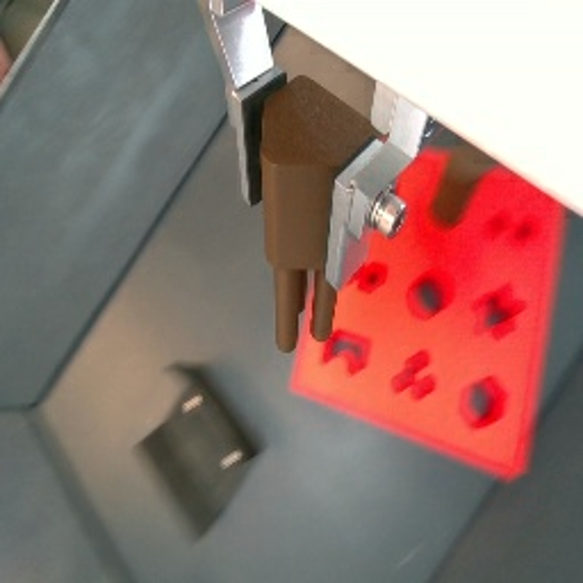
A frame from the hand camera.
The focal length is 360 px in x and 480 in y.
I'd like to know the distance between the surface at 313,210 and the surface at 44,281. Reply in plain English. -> Roughly 508 mm in a straight line.
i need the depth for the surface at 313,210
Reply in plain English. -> The depth is 122 mm.
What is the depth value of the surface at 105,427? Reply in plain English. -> Approximately 502 mm.
